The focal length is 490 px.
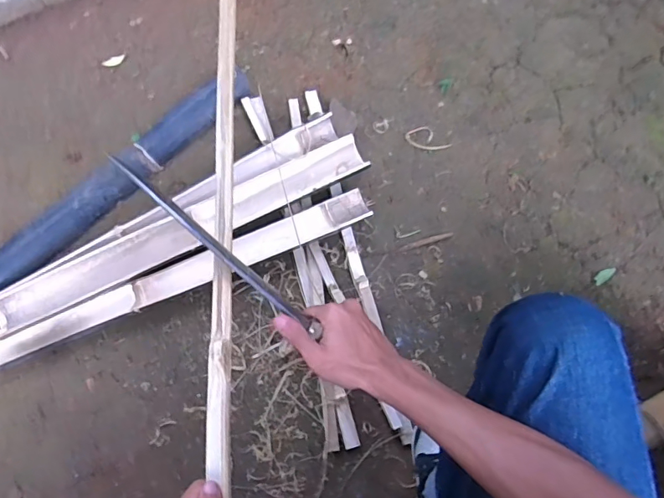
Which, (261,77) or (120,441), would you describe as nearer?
(120,441)

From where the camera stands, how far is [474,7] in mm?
1493

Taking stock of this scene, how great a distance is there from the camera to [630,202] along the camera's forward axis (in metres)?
1.210

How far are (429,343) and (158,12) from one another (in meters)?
1.254

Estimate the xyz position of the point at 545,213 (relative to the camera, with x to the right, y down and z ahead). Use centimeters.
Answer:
(52.3, -8.5, 120.4)

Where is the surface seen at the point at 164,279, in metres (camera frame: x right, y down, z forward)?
(-0.386, 0.072, 1.120)

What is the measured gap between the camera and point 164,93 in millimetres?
1392

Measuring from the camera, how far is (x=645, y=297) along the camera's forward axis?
1102 millimetres

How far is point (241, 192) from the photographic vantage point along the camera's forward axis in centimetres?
119.7

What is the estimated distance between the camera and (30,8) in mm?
1527

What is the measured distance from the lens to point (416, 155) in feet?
4.207

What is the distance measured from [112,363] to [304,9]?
1.131 meters

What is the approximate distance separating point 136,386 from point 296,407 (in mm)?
367

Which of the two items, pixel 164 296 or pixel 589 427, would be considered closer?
pixel 589 427

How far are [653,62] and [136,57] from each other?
146.5 cm

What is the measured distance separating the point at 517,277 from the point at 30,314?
3.698ft

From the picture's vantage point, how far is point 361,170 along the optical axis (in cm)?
118.9

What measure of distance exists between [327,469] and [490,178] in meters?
0.801

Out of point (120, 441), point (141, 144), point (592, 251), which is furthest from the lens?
point (141, 144)

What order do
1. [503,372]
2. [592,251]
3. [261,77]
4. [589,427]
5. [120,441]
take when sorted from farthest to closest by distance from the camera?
[261,77]
[592,251]
[120,441]
[503,372]
[589,427]

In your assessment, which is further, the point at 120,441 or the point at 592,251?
the point at 592,251

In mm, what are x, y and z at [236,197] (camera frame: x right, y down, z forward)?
(-232, -120, 1200)

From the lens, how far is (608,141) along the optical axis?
4.232 ft
